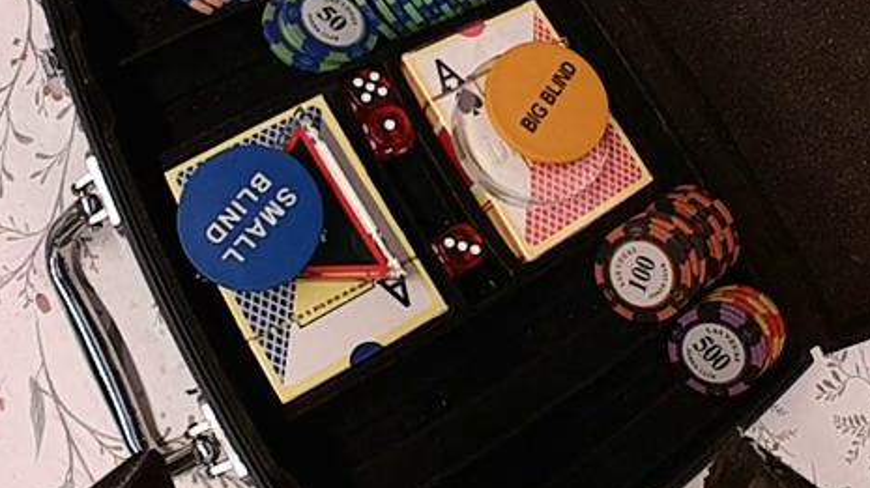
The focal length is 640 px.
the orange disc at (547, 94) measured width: 1.9 in.
